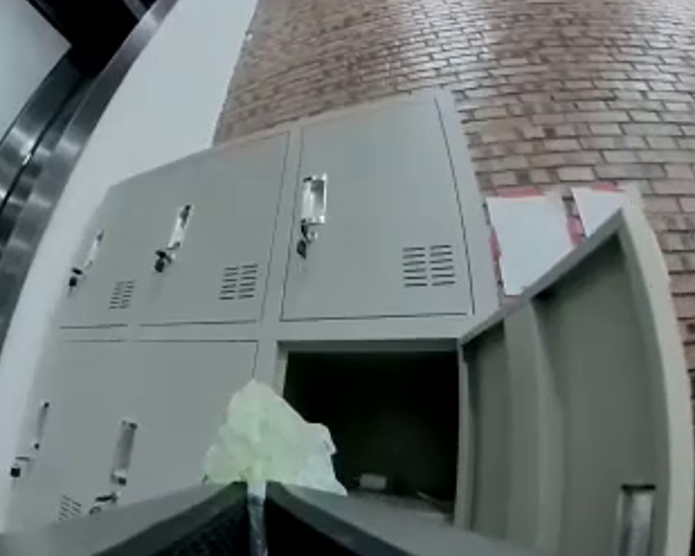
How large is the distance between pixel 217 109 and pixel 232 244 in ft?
4.283

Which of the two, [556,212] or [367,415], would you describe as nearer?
[367,415]

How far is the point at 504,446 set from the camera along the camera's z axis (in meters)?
0.292

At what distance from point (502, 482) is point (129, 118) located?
52.15 inches

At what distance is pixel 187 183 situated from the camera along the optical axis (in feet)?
2.279

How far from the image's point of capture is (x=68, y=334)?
1.932 feet

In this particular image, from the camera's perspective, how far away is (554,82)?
3.731 feet

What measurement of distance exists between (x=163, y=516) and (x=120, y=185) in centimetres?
98.1

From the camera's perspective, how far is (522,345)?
285 millimetres

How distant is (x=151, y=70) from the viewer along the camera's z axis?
1.078 m

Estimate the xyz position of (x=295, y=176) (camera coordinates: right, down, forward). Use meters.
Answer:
(-0.090, -0.186, 0.610)

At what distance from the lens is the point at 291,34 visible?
70.48 inches

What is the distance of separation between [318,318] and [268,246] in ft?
0.532

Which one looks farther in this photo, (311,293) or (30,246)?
(30,246)

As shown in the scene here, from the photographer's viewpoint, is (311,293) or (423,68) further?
(423,68)

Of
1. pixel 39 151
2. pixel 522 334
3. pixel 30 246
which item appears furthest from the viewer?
pixel 39 151

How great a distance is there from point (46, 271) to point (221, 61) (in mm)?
1525

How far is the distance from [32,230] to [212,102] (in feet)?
3.809

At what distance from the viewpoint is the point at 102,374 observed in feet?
1.683

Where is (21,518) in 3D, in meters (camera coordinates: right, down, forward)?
(-0.661, 0.498, 0.392)

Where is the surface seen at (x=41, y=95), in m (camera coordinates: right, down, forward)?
(-0.966, -0.656, 0.790)

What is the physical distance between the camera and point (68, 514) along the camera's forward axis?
0.386m

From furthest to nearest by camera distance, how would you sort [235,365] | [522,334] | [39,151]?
[39,151]
[235,365]
[522,334]
